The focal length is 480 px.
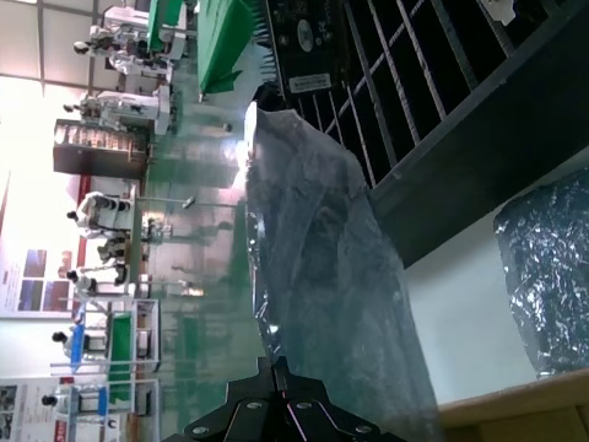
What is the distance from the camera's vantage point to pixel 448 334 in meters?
0.59

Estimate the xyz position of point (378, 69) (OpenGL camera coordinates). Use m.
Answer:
(0.093, 0.168, -0.535)

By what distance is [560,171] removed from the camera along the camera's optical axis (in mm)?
464

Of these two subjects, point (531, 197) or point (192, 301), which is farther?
point (192, 301)

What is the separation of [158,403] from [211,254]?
8.981 feet

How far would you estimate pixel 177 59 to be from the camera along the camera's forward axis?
5.85 metres

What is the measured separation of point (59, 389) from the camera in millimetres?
6034

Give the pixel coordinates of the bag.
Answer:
(324, 260)

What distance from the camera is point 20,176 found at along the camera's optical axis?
7273 millimetres

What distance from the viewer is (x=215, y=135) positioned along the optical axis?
4.60 m

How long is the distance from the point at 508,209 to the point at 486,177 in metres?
0.06

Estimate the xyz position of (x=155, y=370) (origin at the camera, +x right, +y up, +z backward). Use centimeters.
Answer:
(-184.8, -197.4, -633.6)

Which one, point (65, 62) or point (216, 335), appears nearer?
point (216, 335)

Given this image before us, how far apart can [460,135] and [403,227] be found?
165mm

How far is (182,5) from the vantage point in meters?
4.53

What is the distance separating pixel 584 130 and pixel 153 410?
6.57m

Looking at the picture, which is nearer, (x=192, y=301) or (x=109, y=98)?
(x=192, y=301)

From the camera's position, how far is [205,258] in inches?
183.63
